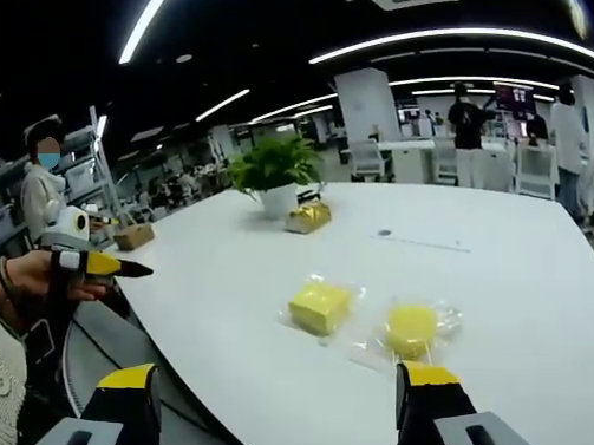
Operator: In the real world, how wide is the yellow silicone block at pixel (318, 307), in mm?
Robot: 93 mm
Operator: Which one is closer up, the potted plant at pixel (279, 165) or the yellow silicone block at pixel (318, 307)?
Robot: the yellow silicone block
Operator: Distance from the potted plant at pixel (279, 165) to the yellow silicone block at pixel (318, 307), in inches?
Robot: 25.3 in
